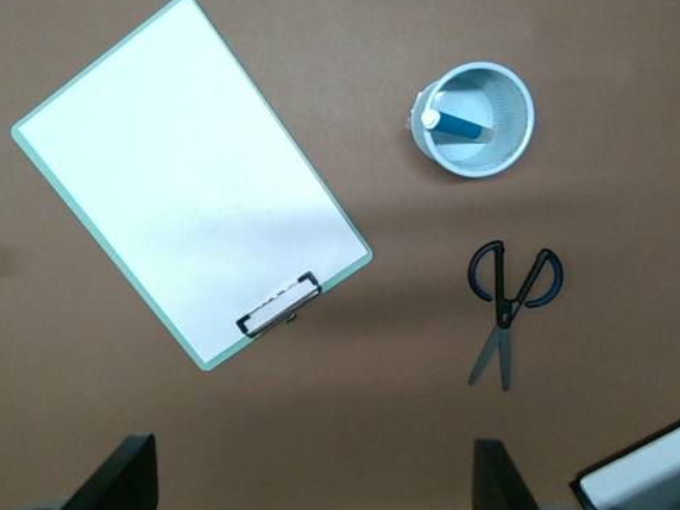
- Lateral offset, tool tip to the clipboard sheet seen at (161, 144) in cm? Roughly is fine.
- 18cm to the left
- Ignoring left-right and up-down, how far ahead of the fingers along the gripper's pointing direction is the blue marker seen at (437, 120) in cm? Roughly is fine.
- 26cm
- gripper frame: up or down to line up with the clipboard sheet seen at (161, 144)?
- up
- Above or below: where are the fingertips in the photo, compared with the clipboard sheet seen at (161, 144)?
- below
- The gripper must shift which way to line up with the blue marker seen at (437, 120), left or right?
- right
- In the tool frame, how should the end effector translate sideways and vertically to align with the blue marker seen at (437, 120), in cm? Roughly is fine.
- 8cm to the right, 13cm up
